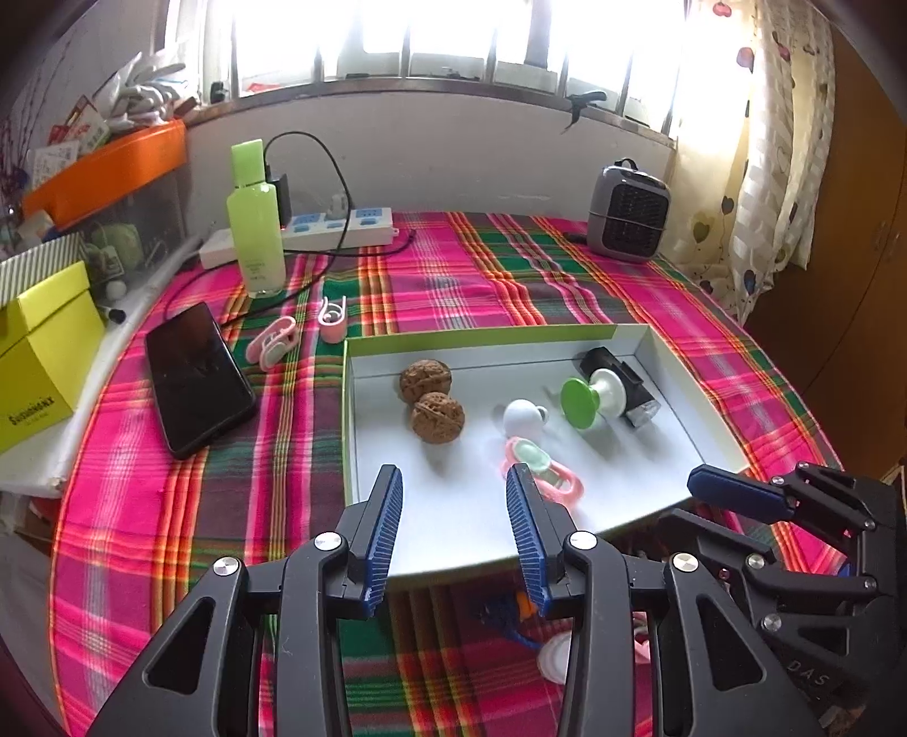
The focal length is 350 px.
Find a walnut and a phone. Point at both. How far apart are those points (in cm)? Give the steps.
Walnut: at (439, 418), depth ≈ 19.0 cm
Phone: at (203, 395), depth ≈ 20.1 cm
Offset in the image plane ≈ 17.0 cm
Depth offset = 20.1 - 19.0 = 1.1 cm
Distance = √(offset in the image plane² + depth offset²) = √(17.0² + 1.1²) = 17.0 cm
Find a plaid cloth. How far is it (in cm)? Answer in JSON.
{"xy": [527, 277], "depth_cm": 35.9}
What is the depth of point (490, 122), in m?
0.46
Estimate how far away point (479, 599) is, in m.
0.15
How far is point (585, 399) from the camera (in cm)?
20.6
